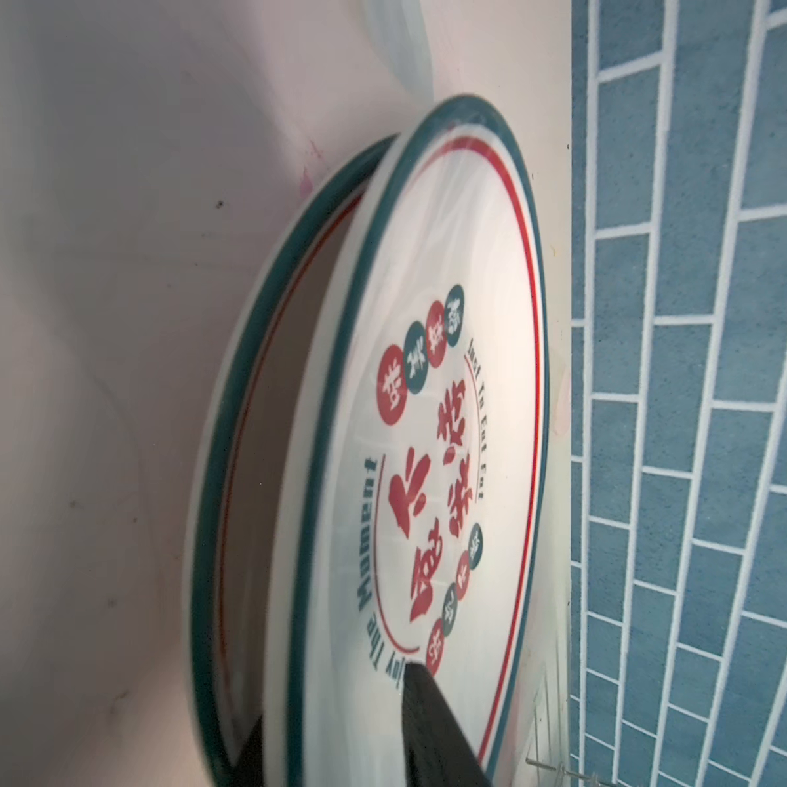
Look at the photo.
<question>teleop check: sideways distance from claw to the top plate @ (448, 443)?</question>
<answer>3.8 cm to the right.</answer>
<question>Distance of the top plate @ (448, 443) from the lens?</question>
<answer>Approx. 16.5 cm.</answer>
